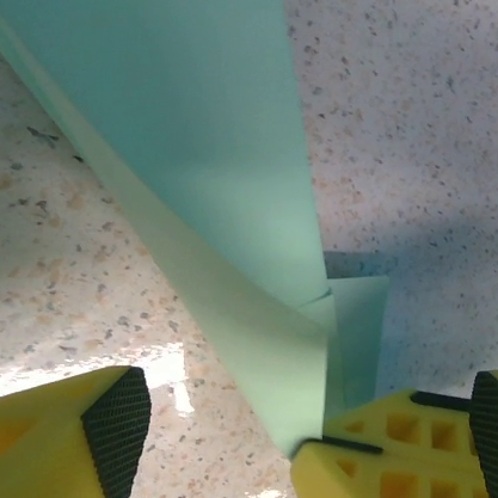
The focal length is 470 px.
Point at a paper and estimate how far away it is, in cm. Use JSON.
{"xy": [166, 81], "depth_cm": 12.3}
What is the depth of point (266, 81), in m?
0.14
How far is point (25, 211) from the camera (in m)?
0.11
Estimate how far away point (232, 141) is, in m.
0.14
